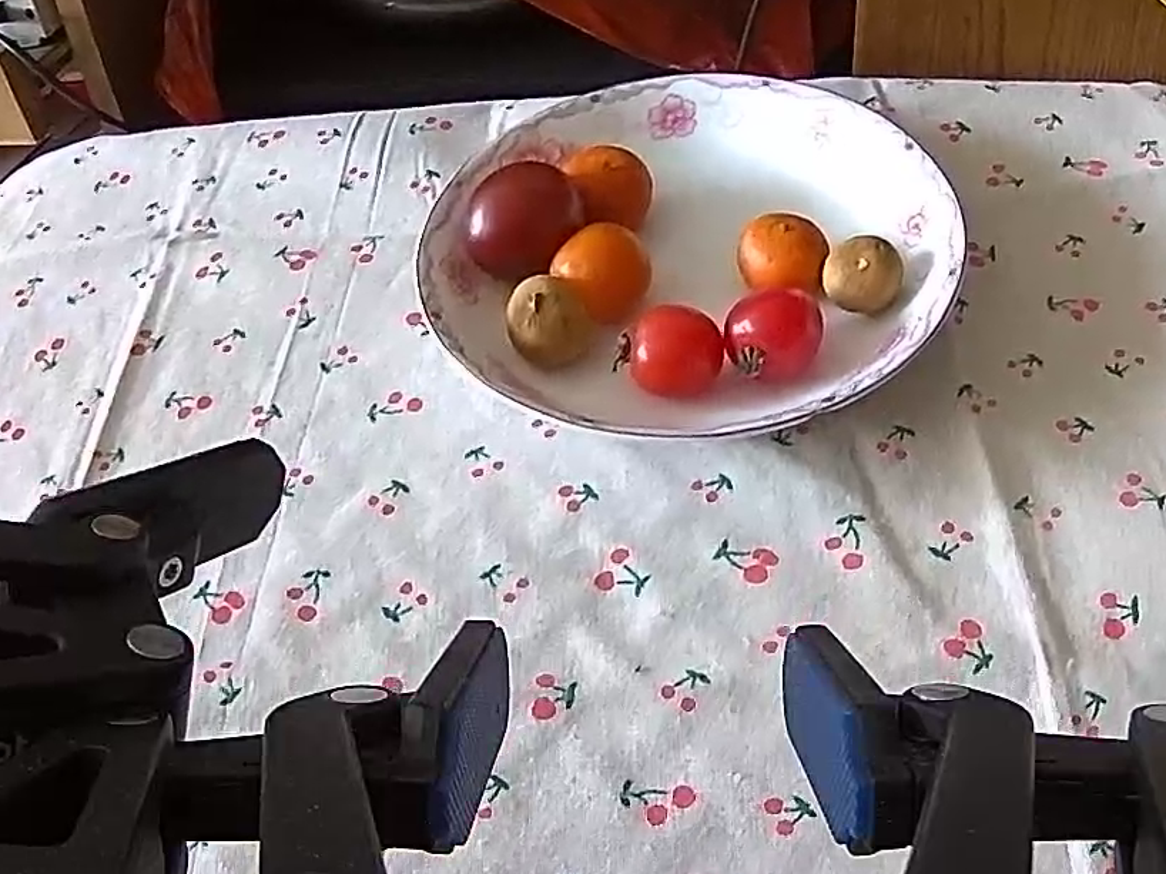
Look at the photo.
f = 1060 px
If the length of the white floral plate at (730, 148) is found by multiplying the length of the small red tomato at (777, 322) by some factor, would a factor smaller than 1 be wrong? Answer: yes
Answer false or true: the white floral plate at (730, 148) would be the shorter one if set beside the small red tomato at (777, 322). Answer: false
Which side of the image, right or left, is nearer to the small red tomato at (777, 322)? Answer: right
